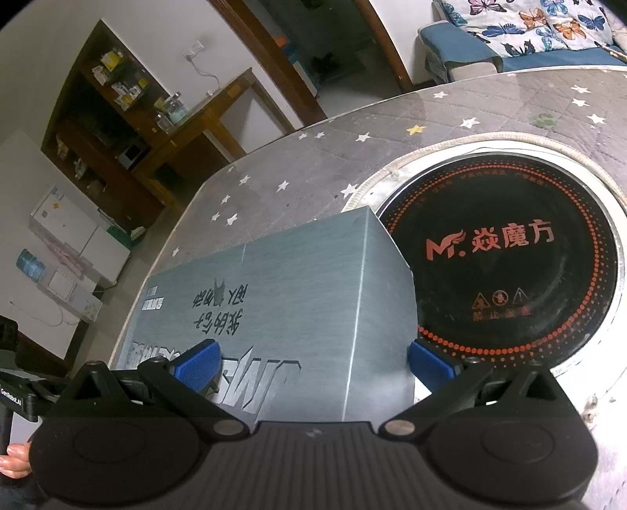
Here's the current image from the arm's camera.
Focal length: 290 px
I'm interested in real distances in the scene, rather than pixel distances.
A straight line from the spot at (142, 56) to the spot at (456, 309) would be 2.66 metres long.
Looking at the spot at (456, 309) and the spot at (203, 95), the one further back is the spot at (203, 95).
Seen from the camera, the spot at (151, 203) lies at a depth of 3.31 metres.
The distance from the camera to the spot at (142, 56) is 1.57 metres.
